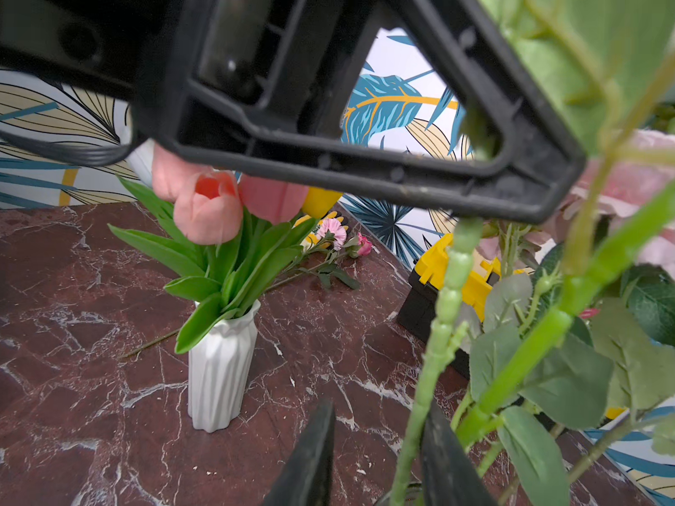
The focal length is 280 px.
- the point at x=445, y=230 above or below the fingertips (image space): above
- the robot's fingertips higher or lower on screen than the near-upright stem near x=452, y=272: lower
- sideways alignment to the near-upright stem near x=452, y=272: right by 18mm
